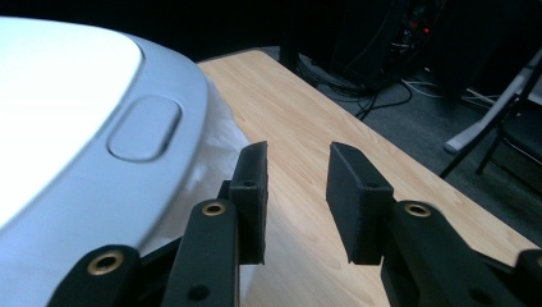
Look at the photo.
1. What is the distance between the camera and the spot at pixel (x=405, y=218)? Measure in centimetres.
6.6
2. Camera distance of the spot at pixel (x=292, y=70)? Measure in centimetres.
166.5
3. Range to the spot at pixel (x=263, y=27)? Measure in centimetres.
146.8
4. Let me check the distance from the spot at pixel (x=405, y=218) to the spot at pixel (x=275, y=40). Measure in centimetres.
164.0
5. Check whether the distance from the camera to the spot at pixel (x=381, y=143) exceeds 60 cm.
no
6. In this picture, how far from the camera is the spot at pixel (x=269, y=206)? Measure in centimetres.
38.9
